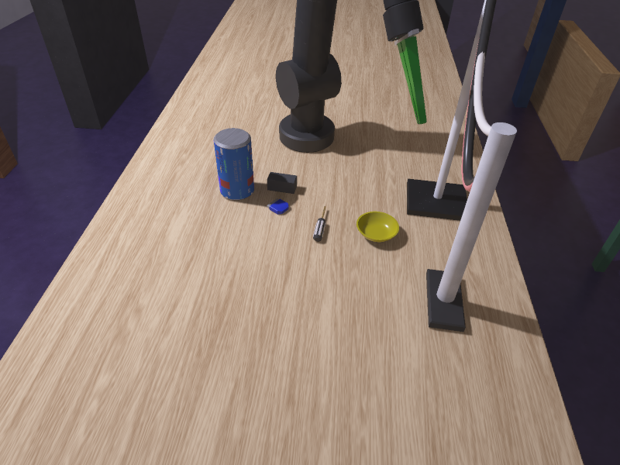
Q1. How long would a straight line from the can near (234, 163) to the plug near (278, 206) be?
a. 5.4 cm
b. 11.2 cm
c. 7.7 cm
A1. b.

Q2. What depth does the camera see the bowl near (377, 226) at?
a. 181.1 cm
b. 85.2 cm
A2. b.

Q3. What is the range offset of the plug near (278, 206) behind the surface at (94, 447)?
a. 31.8 cm
b. 67.7 cm
c. 15.0 cm
A3. a.

Q4. What's the camera depth reading for the surface at (249, 175)?
a. 12.5 cm
b. 87.5 cm
c. 45.7 cm
d. 23.9 cm
A4. b.

